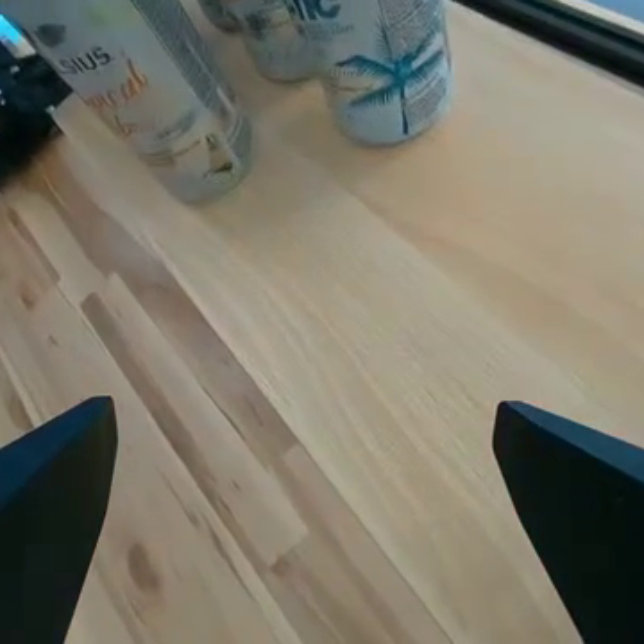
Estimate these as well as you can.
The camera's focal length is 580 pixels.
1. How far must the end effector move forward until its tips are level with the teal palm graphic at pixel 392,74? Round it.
0.15 m.
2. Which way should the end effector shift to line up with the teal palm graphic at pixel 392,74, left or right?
Right.
